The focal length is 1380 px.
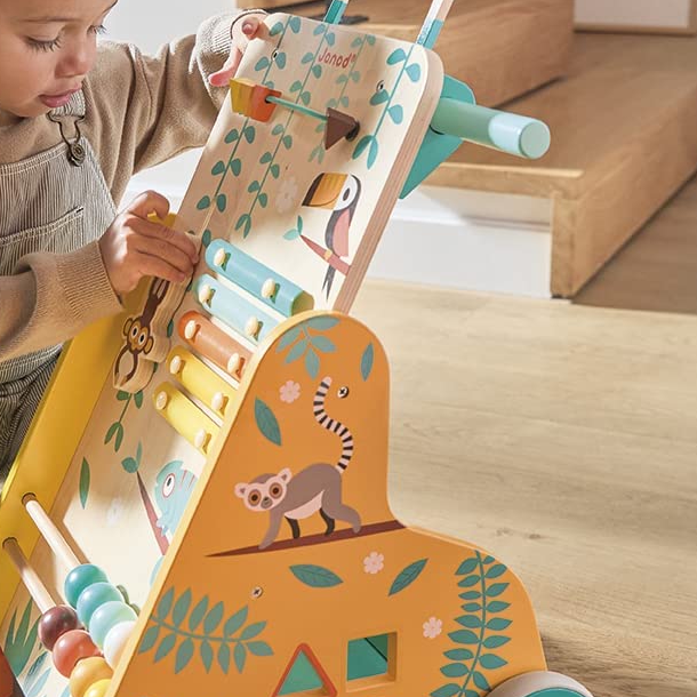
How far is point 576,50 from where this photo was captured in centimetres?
311

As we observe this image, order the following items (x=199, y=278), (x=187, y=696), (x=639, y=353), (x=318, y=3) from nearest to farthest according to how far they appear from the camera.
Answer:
(x=187, y=696), (x=199, y=278), (x=639, y=353), (x=318, y=3)

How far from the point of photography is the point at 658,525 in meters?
1.34

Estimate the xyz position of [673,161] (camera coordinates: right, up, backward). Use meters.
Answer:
(0.60, 0.34, -2.58)

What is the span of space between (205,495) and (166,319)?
22cm

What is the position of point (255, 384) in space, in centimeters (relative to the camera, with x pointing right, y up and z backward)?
(-5, -2, -77)

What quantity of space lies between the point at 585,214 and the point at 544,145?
126 cm

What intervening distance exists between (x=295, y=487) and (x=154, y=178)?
152 cm

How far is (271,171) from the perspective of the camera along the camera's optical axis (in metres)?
0.94

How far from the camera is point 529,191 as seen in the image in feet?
6.47

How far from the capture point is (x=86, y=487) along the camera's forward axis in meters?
1.02

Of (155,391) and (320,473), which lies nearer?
(320,473)

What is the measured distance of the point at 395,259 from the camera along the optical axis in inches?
82.7

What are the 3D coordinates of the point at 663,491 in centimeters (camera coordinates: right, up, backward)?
(32, -14, -141)

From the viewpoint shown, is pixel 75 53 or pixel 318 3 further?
pixel 318 3

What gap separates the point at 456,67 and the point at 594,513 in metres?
0.98

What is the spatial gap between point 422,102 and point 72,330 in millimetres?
313

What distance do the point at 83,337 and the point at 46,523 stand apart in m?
0.14

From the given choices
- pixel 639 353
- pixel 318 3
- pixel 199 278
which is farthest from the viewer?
pixel 318 3

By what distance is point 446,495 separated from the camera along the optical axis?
54.4 inches

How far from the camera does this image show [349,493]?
819 millimetres

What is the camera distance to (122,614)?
859 millimetres

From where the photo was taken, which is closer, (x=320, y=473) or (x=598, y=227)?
(x=320, y=473)
